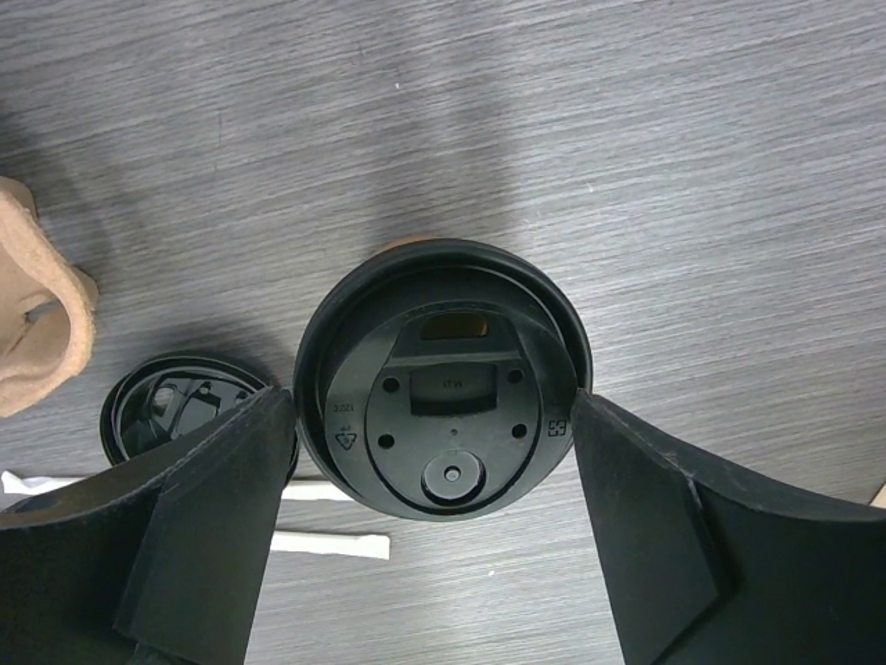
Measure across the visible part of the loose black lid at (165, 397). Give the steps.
Physical size ≈ 7.1 cm
Edge pixels: (100, 425), (241, 366)
Size in pixels = √((241 − 100)² + (425 − 366)²) = 153 px
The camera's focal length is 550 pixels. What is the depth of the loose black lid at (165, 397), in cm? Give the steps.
Distance = focal length × physical size / size in pixels = 550 × 7.1 / 153 = 25.5 cm
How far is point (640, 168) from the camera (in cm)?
22.7
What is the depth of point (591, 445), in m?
0.130
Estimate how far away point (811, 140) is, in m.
0.223
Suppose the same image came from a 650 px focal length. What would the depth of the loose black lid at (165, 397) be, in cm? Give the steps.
Distance = focal length × physical size / size in pixels = 650 × 7.1 / 153 = 30.2 cm
